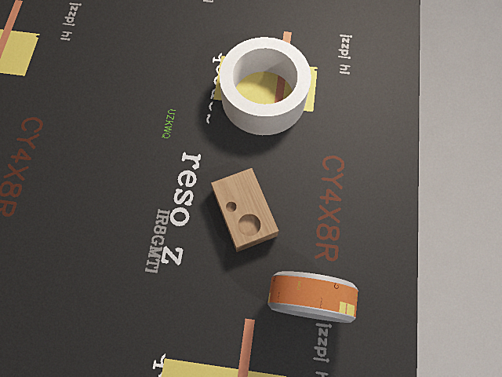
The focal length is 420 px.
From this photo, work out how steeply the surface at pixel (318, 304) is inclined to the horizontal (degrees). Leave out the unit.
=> 1
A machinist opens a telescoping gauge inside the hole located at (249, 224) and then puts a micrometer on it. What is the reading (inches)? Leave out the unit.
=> 1
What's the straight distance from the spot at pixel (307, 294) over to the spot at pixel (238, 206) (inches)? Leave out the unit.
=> 5
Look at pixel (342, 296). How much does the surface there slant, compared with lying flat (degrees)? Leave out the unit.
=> 31
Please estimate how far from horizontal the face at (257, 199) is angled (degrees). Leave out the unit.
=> 0
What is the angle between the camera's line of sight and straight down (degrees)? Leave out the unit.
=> 19
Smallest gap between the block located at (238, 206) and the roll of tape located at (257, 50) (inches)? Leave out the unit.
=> 2
